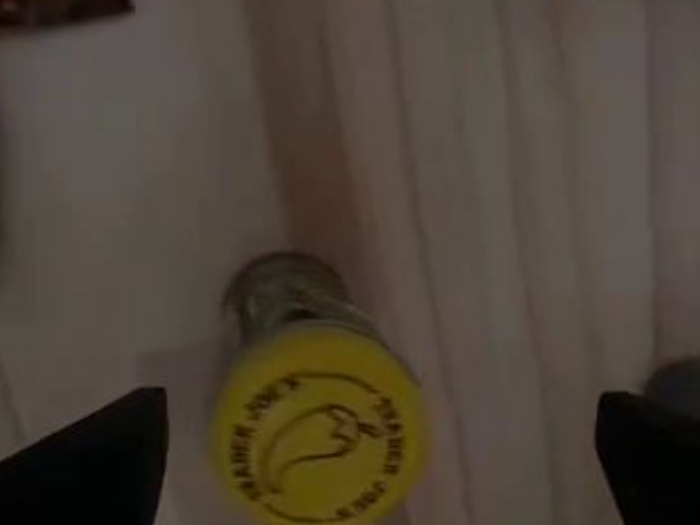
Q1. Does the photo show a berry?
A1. nope

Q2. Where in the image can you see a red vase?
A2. I can't tell, because I don't see any red vase.

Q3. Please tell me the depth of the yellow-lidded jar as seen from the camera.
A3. Looks like 0.128 m.

